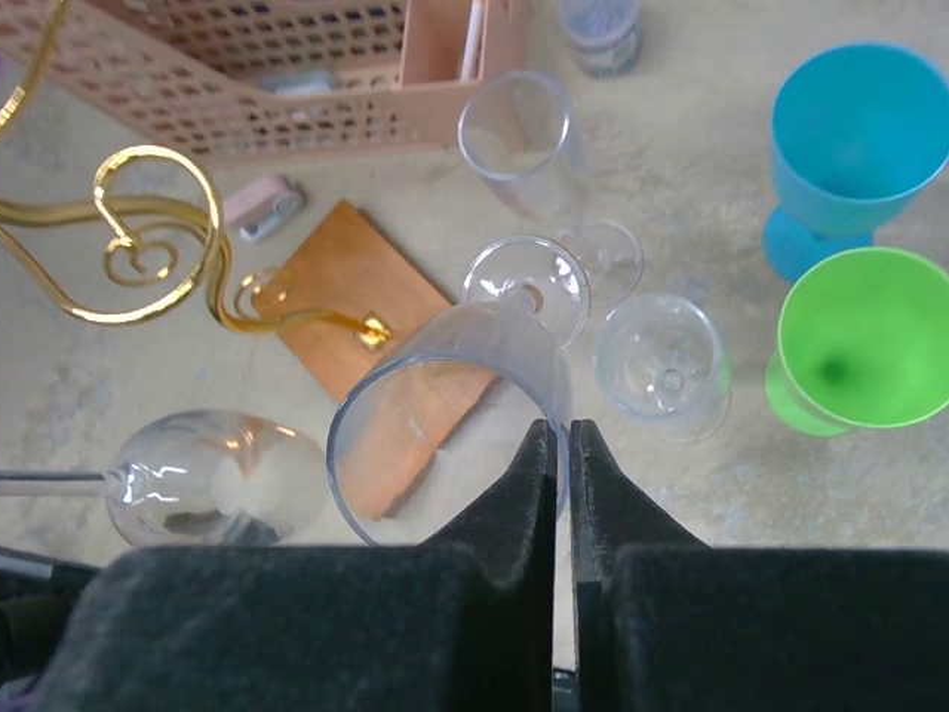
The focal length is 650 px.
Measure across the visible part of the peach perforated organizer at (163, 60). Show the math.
Actual span: about 31.6 cm
Edges: (57, 82), (478, 82)
Span in the image = 478 - 57 = 421 px
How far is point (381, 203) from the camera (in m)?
0.551
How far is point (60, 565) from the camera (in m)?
0.568
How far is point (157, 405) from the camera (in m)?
0.573
